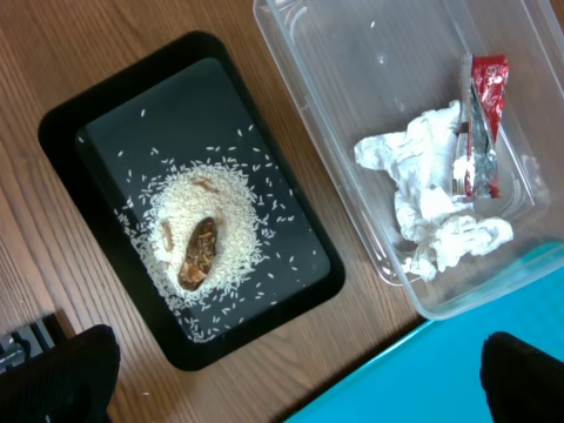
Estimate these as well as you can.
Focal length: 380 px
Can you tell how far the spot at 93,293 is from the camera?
392 mm
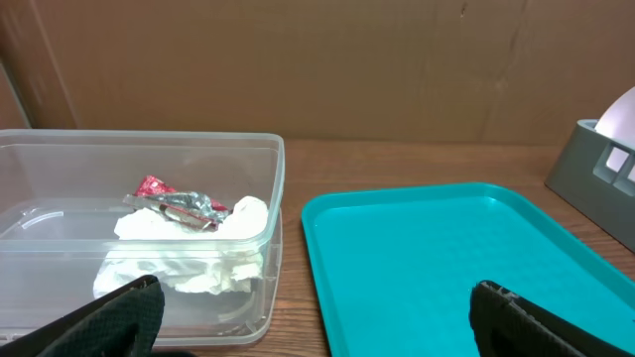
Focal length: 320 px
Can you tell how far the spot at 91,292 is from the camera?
283 mm
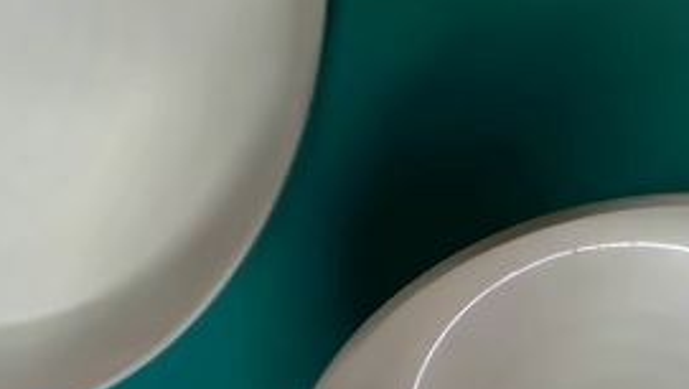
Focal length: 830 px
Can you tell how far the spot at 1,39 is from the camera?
172 mm
